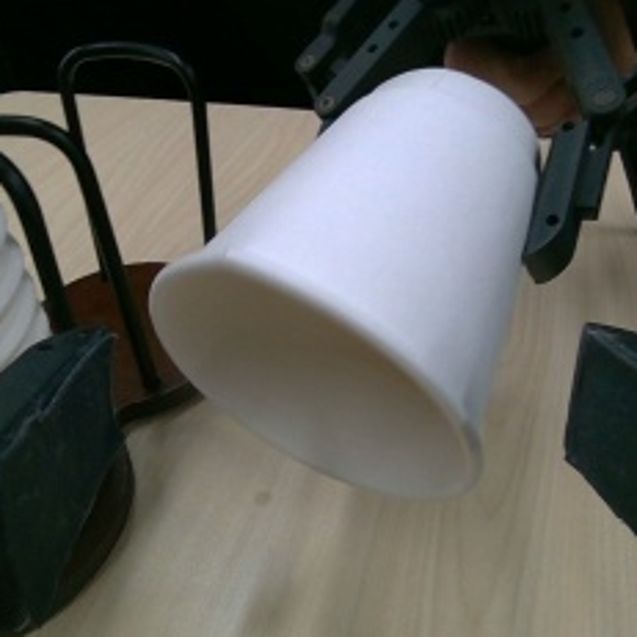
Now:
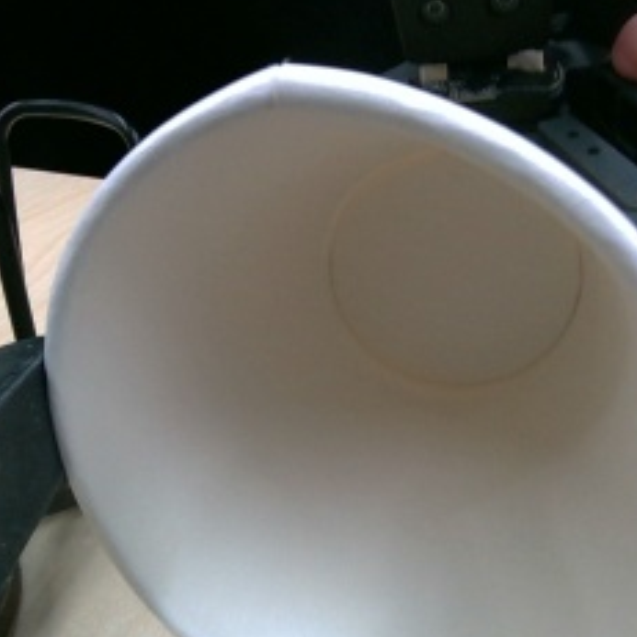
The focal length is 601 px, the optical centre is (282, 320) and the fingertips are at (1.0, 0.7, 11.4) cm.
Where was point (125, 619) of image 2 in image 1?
[222, 497]
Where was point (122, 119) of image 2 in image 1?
[175, 56]
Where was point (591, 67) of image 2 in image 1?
out of view
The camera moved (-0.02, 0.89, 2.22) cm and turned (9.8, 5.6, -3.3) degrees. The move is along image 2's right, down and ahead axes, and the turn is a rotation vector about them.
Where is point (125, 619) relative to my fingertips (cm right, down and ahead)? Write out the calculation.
Same point in image 1: (222, 497)
Lens distortion: small, but the point shifts too little to triangulate reliably
Estimated depth ≈ 18.7 cm
Right of the camera = (x - centre x) * depth / focal length = (125 - 282) * 18.7 / 601 = -4.9 cm
Down from the camera = (y - centre y) * depth / focal length = (619 - 320) * 18.7 / 601 = 9.3 cm
Offset = (right, down, depth) - fingertips = (-4.9, 9.3, 18.7) - (1.0, 0.7, 11.4) = (-5.9, 8.6, 7.3) cm
Would the fingertips close on that exact spot? no
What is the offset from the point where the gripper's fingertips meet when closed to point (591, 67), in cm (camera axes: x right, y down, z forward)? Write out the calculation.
Same point in image 1: out of view, so can't triangulate
Estimated depth ≈ 17.0 cm
Right of the camera ≈ 8.9 cm
Down from the camera ≈ -7.2 cm
Offset = (right, down, depth) - fingertips = (8.9, -7.2, 17.0) - (1.0, 0.7, 11.4) = (7.9, -7.9, 5.6) cm
Would the fingertips close on that exact spot? no
